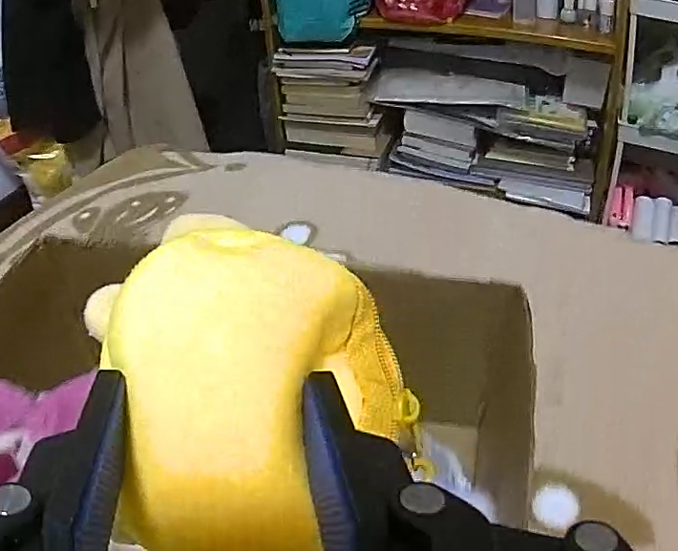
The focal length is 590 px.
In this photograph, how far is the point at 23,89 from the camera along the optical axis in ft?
3.226

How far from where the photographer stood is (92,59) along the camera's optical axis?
103.4cm

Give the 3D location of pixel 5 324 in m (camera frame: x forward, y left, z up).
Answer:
(0.262, 0.167, -0.027)

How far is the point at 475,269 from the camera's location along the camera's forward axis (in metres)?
0.450

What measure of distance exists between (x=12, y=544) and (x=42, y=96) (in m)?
1.144

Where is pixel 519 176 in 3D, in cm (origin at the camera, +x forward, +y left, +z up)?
(114.6, -37.2, 19.3)

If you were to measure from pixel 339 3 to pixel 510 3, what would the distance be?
0.343m

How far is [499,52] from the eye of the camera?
1.046 metres

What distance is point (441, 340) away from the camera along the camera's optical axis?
0.876ft

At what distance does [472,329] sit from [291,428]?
168 mm

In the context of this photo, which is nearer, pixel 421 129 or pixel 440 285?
pixel 440 285

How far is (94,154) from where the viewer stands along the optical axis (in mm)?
1143

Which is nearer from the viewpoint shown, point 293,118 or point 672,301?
point 672,301

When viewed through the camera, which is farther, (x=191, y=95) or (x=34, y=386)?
(x=191, y=95)

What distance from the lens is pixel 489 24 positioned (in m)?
0.995

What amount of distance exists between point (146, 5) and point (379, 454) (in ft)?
3.718

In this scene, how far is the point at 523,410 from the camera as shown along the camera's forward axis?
20.6 cm
